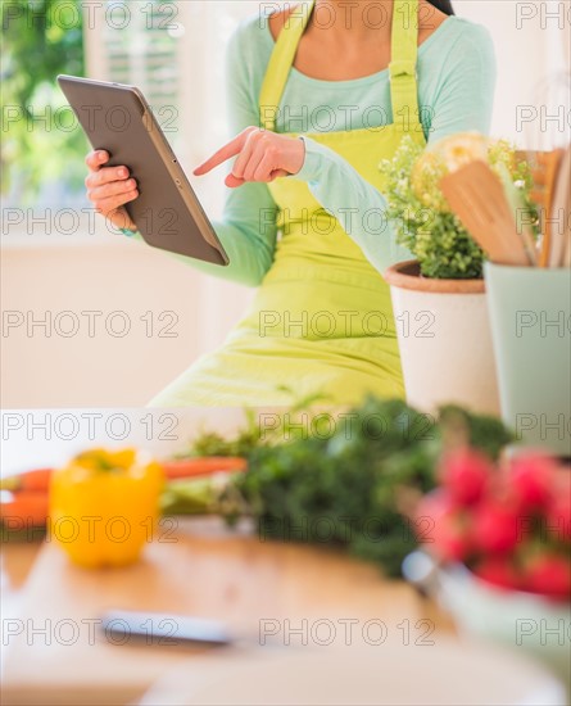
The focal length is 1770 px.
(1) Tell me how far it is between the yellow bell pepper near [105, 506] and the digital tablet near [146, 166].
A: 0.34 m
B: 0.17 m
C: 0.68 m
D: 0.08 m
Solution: C
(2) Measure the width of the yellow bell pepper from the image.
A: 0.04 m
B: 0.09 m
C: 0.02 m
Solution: B
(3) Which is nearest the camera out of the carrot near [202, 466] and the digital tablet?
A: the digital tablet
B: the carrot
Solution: B
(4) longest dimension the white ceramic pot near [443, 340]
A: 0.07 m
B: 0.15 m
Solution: B
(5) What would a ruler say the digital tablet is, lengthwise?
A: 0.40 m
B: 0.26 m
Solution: B
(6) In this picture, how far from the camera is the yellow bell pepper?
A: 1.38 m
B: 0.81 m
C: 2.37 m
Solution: A
